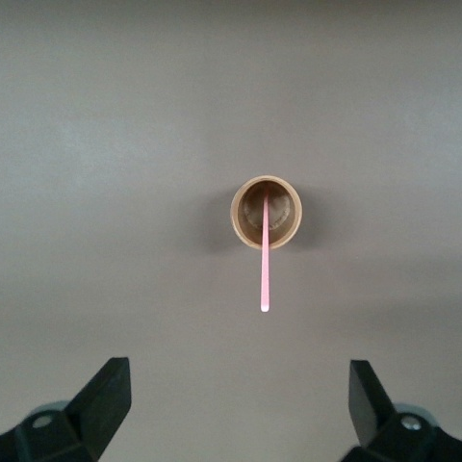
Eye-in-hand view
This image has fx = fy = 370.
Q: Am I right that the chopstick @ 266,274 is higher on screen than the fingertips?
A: yes
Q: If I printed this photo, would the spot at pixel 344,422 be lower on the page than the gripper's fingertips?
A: yes
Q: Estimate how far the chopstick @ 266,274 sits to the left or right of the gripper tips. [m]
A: right 0.011 metres
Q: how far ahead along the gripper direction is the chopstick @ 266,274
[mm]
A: 222 millimetres
